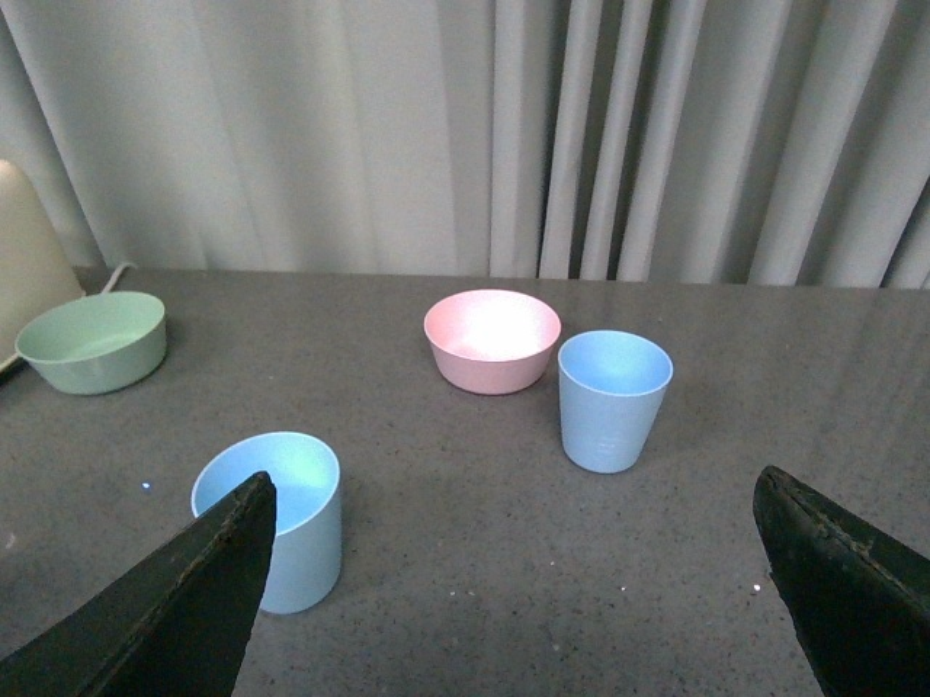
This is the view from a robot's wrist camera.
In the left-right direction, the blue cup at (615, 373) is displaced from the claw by 10.4 centimeters right.
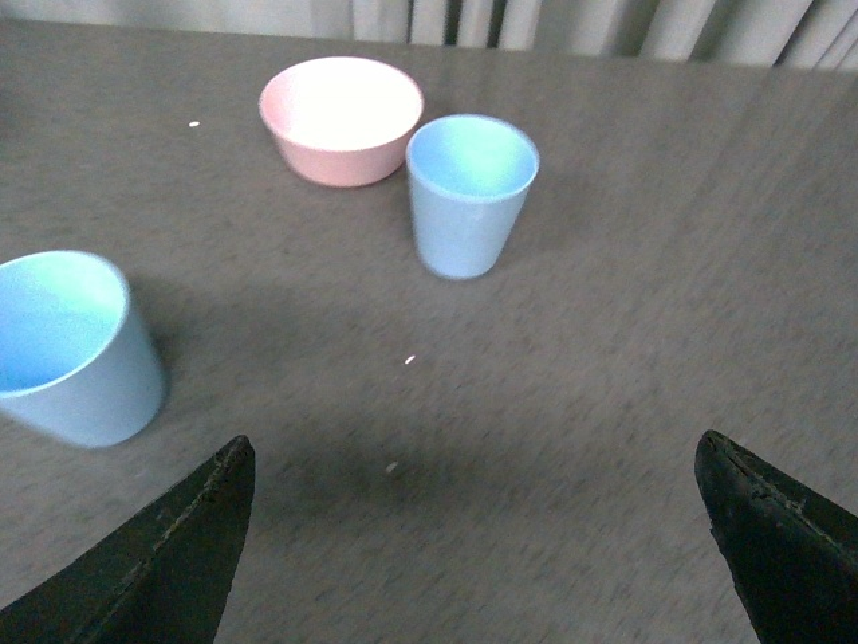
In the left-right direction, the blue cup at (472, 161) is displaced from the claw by 1.9 centimeters right.
